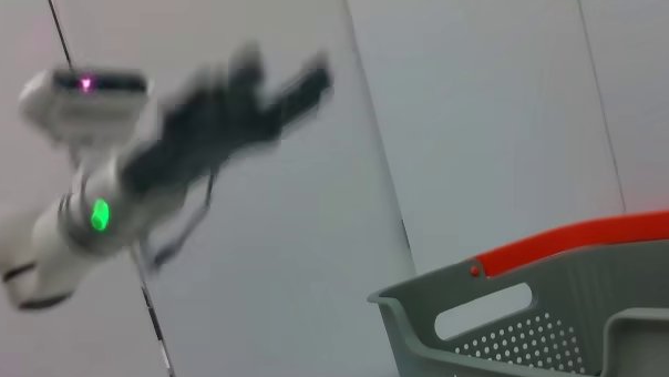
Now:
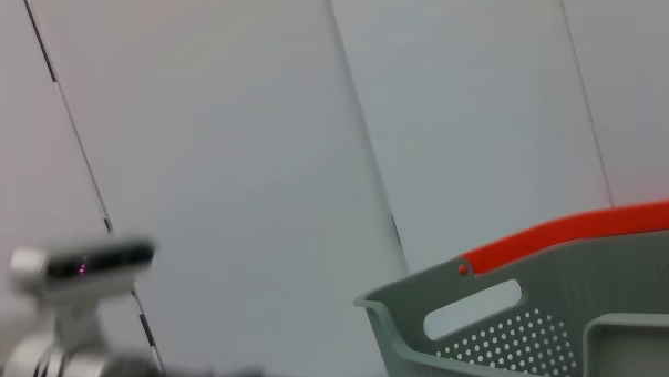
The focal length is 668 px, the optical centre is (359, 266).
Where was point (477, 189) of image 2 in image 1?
[490, 193]
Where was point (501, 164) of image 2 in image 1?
[514, 169]
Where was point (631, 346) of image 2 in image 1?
[653, 341]
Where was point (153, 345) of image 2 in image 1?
[161, 339]
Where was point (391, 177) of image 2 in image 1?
[403, 181]
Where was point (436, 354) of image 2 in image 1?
[449, 352]
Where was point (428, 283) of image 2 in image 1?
[440, 283]
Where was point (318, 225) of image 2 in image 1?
[328, 226]
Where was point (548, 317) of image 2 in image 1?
[558, 322]
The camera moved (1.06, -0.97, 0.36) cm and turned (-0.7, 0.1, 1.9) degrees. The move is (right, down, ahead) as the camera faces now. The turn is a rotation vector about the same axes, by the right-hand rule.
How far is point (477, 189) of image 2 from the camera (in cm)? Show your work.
In image 1: (490, 193)
Lens distortion: small
Corrected for the turn = (490, 193) rotated by (0.7, -0.1, -1.9) degrees = (486, 180)
Parallax in x = 486 − 477 = 9 px, too small to triangulate
Depth ≈ 79.6 cm
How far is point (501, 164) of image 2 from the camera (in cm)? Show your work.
In image 1: (514, 169)
Lens distortion: small
Corrected for the turn = (514, 169) rotated by (0.7, -0.1, -1.9) degrees = (510, 156)
Parallax in x = 510 − 501 = 9 px, too small to triangulate
Depth ≈ 74.7 cm
